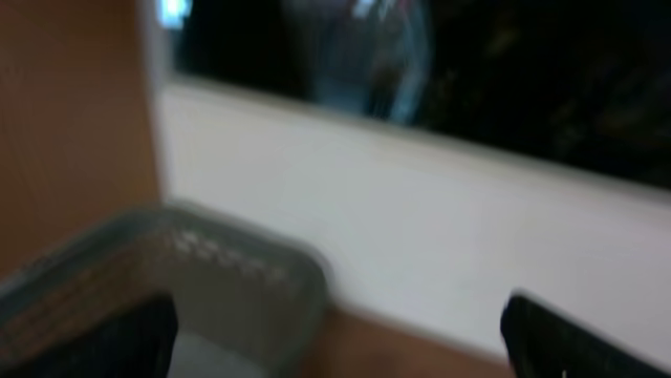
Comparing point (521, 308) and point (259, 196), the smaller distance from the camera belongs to point (521, 308).
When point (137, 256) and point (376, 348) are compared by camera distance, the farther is point (376, 348).
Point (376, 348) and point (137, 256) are 44.6 centimetres apart.
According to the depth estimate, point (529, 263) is 55.0 centimetres from the camera.
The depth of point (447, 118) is 51.3 centimetres.
